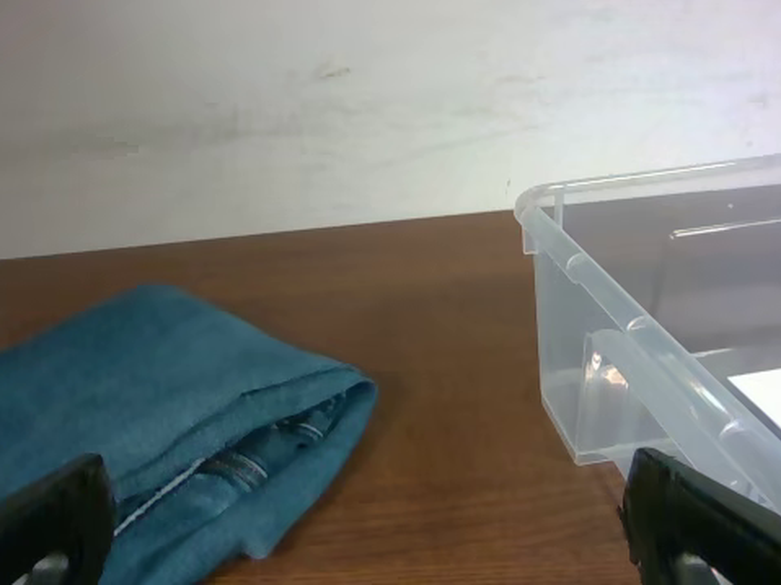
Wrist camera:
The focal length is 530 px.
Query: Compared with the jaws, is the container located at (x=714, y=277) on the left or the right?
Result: Right
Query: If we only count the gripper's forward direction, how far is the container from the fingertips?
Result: 23.9 cm
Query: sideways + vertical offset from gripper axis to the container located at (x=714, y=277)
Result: 22.0 cm to the right; 6.8 cm down
